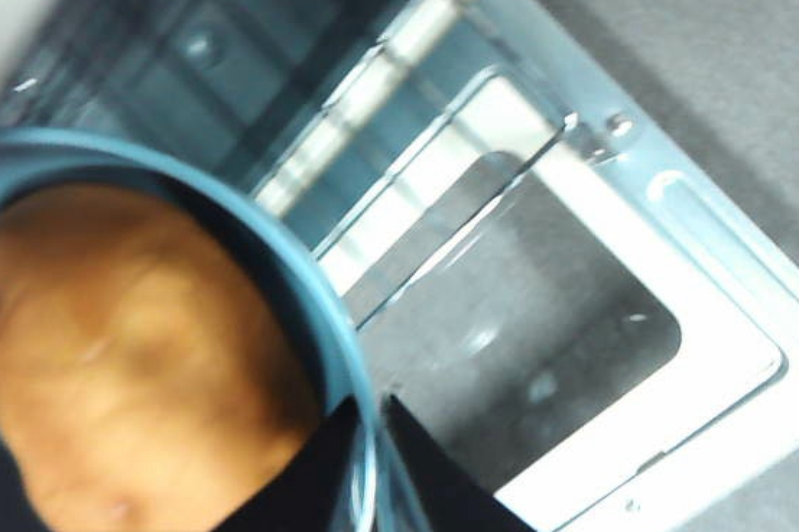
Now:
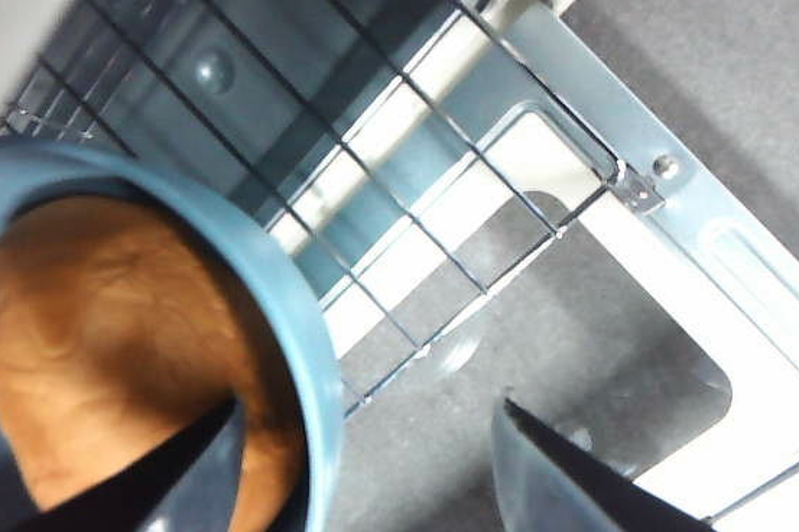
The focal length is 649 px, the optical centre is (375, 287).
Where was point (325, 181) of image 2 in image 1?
[308, 147]
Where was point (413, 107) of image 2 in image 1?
[389, 75]
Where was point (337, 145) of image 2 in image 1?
[319, 112]
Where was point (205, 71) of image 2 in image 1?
[196, 47]
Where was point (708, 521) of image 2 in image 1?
[660, 457]
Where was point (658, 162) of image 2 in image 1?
[610, 120]
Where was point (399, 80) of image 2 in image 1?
[377, 49]
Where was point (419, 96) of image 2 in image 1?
[395, 63]
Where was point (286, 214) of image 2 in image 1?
[272, 179]
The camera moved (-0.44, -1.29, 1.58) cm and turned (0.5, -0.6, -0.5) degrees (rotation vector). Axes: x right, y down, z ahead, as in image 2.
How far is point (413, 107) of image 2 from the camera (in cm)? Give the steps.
In image 1: (389, 75)
Lens distortion: small
With the camera's turn undone = (389, 75) rotated by (-0.5, 0.6, 0.5) degrees = (398, 81)
Disparity in y = 81 - 107 = -26 px
Pixels from centre = 81 - 287 = -206 px
Depth = (focal length * move down - pixels from centre * move ahead) / disparity = (649 * (-1.29) - (-206) * 1.58) / (-26) = (-837.21 - (-325.48)) / (-26) = -511.73 / (-26) = 19.7 cm
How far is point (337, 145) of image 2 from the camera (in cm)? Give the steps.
In image 1: (319, 112)
Lens distortion: small
With the camera's turn undone = (319, 112) rotated by (-0.5, 0.6, 0.5) degrees = (327, 118)
Disparity in y = 118 - 145 = -27 px
Pixels from centre = 118 - 287 = -169 px
Depth = (focal length * move down - pixels from centre * move ahead) / disparity = (649 * (-1.29) - (-169) * 1.58) / (-27) = (-837.21 - (-267.02)) / (-27) = -570.19 / (-27) = 21.1 cm
